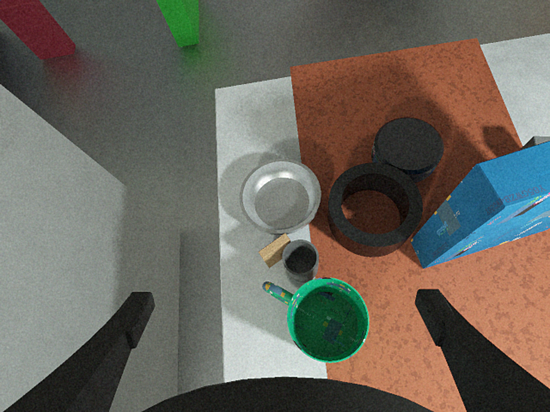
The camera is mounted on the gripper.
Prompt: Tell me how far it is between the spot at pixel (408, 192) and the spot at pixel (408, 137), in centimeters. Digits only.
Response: 8

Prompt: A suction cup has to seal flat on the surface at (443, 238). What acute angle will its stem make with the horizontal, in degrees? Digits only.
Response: 0

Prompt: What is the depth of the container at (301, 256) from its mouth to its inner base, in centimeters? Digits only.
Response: 5

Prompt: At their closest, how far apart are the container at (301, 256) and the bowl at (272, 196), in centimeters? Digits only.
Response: 2

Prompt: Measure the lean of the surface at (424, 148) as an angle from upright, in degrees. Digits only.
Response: 90

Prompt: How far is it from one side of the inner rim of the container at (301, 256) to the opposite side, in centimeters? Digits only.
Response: 4

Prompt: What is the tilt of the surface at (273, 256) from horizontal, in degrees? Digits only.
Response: 89

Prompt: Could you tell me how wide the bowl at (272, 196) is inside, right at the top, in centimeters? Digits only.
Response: 9

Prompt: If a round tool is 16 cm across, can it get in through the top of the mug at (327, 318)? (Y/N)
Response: N

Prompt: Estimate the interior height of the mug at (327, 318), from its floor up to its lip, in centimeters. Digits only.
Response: 8

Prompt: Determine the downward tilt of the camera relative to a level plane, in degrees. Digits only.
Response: 67

